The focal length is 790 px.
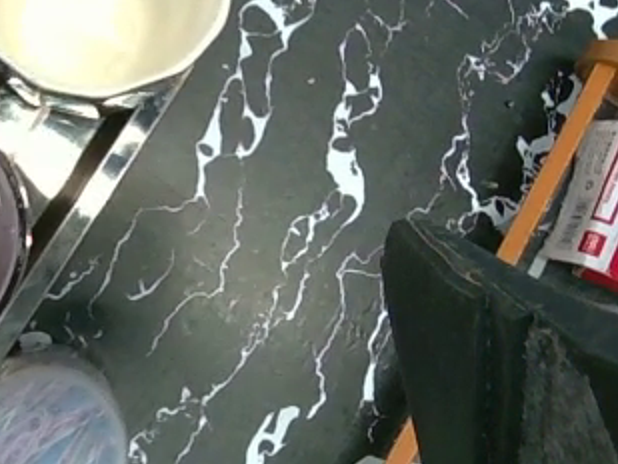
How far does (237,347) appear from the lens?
0.345 meters

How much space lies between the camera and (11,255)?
23.7 cm

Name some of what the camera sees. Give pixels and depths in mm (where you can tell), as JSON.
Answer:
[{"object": "wooden rack", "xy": [559, 155], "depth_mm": 354}, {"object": "small clear lidded jar", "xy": [39, 443]}]

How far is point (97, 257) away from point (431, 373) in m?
0.224

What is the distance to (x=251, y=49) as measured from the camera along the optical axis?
342 millimetres

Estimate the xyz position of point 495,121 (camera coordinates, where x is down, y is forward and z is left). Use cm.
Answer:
(-5.2, 37.7, -8.5)

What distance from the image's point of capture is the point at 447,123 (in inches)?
14.56

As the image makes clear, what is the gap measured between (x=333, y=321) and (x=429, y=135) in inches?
3.73

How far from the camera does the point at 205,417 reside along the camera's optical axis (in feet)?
1.124

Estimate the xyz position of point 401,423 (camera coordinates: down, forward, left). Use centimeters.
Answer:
(8.3, 36.8, -3.9)

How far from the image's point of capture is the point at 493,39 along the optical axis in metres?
0.375

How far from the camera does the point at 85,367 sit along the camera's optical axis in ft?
0.971

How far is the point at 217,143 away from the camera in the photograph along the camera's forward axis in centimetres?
33.9

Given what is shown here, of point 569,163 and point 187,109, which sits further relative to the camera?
point 569,163

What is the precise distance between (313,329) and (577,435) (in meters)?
0.270

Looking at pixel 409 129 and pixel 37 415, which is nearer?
pixel 37 415

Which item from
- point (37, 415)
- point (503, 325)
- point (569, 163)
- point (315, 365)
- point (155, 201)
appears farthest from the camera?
point (569, 163)

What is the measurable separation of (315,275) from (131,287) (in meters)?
0.081
